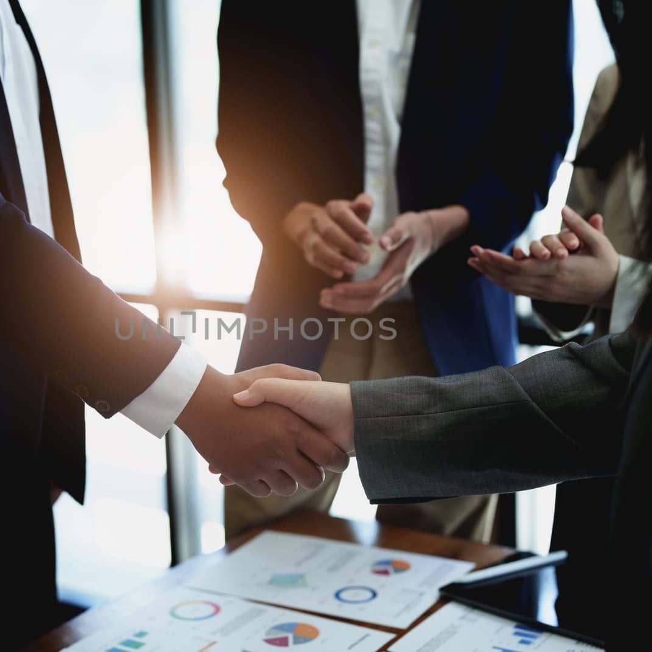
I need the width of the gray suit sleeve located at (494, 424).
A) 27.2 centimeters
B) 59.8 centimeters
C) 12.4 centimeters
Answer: C
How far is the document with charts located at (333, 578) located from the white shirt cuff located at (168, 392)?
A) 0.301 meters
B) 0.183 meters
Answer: A
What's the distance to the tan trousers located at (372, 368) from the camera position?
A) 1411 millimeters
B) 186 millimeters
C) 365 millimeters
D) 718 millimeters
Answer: A
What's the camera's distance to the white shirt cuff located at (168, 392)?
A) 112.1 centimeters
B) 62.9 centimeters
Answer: A
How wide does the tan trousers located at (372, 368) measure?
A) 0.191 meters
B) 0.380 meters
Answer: B
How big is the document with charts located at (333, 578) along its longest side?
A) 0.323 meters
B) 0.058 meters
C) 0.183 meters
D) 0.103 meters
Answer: A
